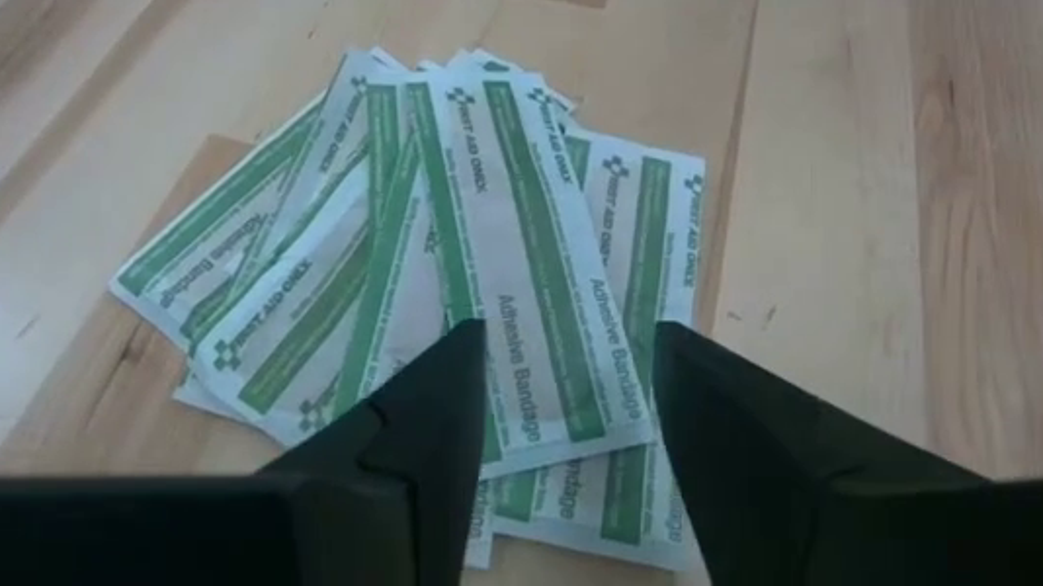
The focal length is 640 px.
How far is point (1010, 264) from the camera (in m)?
0.14
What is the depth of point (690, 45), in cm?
18.1
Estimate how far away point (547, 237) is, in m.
0.14
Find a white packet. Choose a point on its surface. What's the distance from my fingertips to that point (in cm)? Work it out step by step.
Where the fingertips would meet: at (572, 344), depth ≈ 10.9 cm
White packet: at (520, 260), depth ≈ 14.0 cm
Ahead = object depth − fingertip depth = 14.0 − 10.9 = 3.1 cm
Right of the fingertips ≈ -0.8 cm
Down from the fingertips ≈ -1.3 cm
Total distance = √(ahead² + right² + down²) = √(3.1² + (-0.8)² + (-1.3)²) = 3.5 cm
